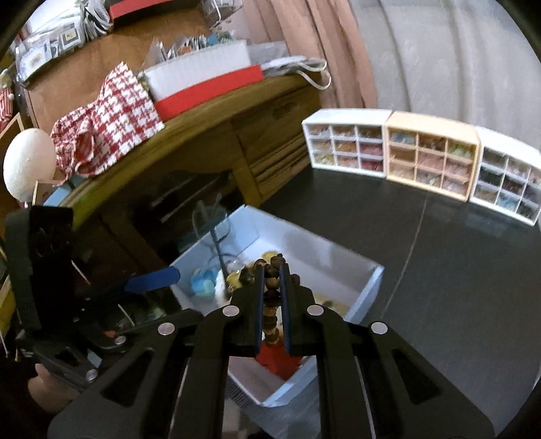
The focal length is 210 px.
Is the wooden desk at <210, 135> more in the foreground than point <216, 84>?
no
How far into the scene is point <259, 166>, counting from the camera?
56.2 cm
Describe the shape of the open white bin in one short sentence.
It is a rectangular box with an open top and rounded corners.
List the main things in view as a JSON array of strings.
["white bin", "string of dark beads", "black gripper", "checked cloth", "wooden desk", "small drawer organizers", "black tabletop", "curtain", "white cable"]
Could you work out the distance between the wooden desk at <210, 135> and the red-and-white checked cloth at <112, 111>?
24.4 cm
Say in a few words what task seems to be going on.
Moving beads into or out of a bin
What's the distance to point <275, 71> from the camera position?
45.9 cm
